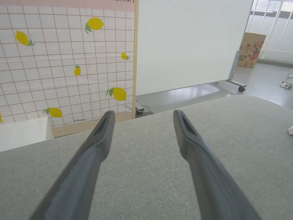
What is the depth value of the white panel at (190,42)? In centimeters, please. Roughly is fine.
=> 114 cm
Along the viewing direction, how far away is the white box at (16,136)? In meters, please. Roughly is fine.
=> 0.56 m
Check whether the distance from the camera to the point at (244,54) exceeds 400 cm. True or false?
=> false
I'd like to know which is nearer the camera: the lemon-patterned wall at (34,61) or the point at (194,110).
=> the point at (194,110)
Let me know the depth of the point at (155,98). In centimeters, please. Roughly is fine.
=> 127 cm
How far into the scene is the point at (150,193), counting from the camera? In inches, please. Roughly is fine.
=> 8 in
